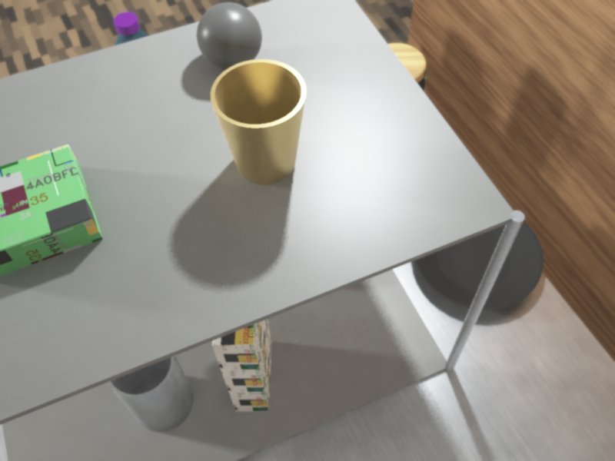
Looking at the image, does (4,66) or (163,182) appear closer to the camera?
(163,182)

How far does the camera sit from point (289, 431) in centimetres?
69.6

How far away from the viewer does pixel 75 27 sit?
2.430 metres

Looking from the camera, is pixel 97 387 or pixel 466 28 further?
pixel 466 28

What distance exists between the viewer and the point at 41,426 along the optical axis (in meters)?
0.704

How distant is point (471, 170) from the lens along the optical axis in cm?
50.4

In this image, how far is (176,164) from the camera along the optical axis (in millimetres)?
513

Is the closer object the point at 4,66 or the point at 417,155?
the point at 417,155

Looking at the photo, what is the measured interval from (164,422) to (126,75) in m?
0.357

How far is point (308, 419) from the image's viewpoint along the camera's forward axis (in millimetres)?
702

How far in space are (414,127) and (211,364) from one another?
1.241 feet

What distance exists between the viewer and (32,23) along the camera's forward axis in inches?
96.35

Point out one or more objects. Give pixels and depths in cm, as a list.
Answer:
- cup [260, 104]: 49.5 cm

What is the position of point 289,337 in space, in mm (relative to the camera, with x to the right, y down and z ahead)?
(-21, 127, 757)

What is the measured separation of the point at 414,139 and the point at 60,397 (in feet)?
1.075

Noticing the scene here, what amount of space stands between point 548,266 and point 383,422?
0.471 m

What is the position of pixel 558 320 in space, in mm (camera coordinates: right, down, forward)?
(303, 109, 768)

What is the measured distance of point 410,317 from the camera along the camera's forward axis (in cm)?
76.8
